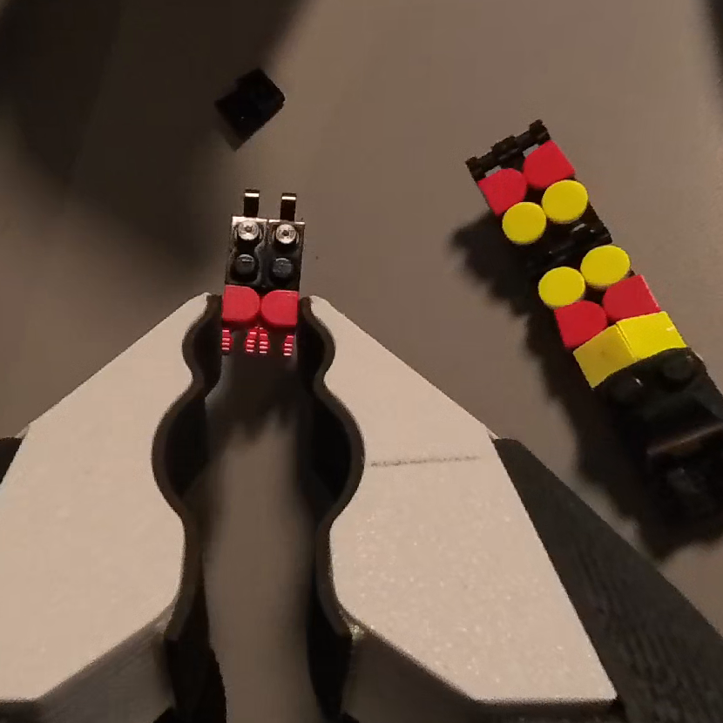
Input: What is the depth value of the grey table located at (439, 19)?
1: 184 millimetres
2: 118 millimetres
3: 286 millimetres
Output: 1
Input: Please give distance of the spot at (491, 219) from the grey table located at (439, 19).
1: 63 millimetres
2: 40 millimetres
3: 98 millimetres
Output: 1
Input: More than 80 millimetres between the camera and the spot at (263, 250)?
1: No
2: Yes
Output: 2
